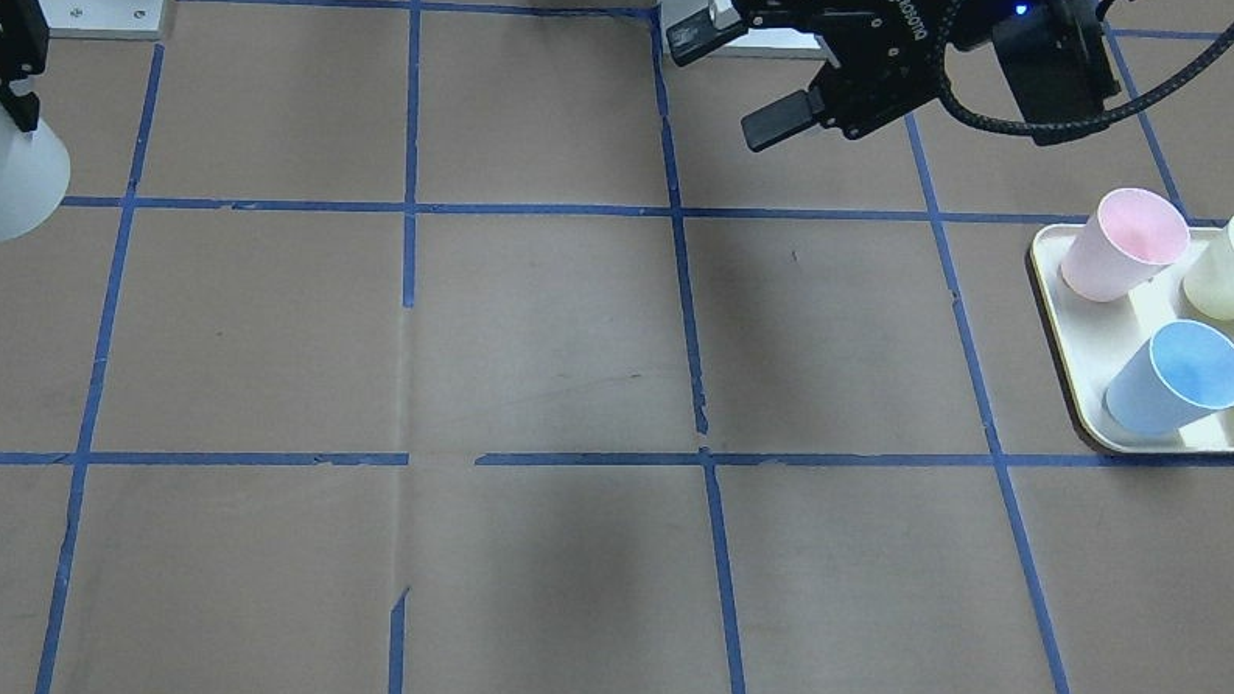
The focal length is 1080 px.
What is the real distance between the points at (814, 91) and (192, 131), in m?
0.612
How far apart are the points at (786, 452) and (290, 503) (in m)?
0.394
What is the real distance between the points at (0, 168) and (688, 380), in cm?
55.1
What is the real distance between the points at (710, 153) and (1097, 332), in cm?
36.9
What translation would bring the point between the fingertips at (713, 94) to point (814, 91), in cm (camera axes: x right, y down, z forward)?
5.8, -0.5, 1.8
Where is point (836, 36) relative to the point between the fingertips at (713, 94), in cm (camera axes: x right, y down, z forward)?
5.1, -2.0, -4.3
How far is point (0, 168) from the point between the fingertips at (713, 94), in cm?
37.7
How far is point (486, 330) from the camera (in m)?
0.910
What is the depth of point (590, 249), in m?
0.953
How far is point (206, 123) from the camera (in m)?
1.005
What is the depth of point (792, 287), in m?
0.945
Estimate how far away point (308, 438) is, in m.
0.858
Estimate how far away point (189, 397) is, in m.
0.869
